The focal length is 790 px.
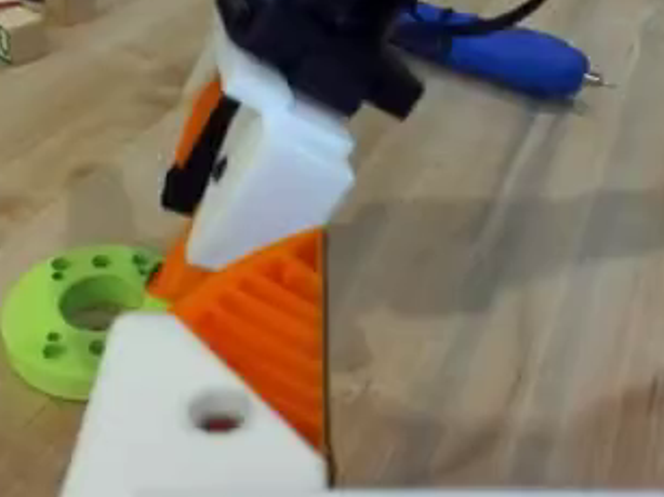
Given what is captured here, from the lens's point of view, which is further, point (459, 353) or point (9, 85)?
point (9, 85)

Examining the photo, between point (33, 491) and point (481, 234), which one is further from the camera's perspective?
point (481, 234)

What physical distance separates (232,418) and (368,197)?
355 mm

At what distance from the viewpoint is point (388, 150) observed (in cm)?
53.0

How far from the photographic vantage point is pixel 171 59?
0.599 m

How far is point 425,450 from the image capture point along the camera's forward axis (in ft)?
1.140

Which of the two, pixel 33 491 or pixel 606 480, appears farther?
pixel 606 480

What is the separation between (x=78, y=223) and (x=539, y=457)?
27.0 cm

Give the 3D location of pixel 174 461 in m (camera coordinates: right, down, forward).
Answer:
(-0.025, 0.033, 0.124)

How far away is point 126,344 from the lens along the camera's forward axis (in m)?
0.145

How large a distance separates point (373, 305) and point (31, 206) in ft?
0.664

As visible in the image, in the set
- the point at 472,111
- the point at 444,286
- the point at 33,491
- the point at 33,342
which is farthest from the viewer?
the point at 472,111

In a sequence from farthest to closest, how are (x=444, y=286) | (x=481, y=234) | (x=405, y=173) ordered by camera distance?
(x=405, y=173) → (x=481, y=234) → (x=444, y=286)

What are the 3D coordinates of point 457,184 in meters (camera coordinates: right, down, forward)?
(0.081, -0.041, 0.507)

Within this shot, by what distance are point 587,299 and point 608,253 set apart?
0.049 m

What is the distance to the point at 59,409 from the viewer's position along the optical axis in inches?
13.47

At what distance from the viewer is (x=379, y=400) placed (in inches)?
14.40

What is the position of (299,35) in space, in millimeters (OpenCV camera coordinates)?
(-10, -69, 252)

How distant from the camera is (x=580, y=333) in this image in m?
0.415

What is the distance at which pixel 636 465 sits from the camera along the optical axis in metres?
0.354

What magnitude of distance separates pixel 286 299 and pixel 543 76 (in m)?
0.476

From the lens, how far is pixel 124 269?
1.267 feet

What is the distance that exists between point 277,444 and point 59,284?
27.2 centimetres
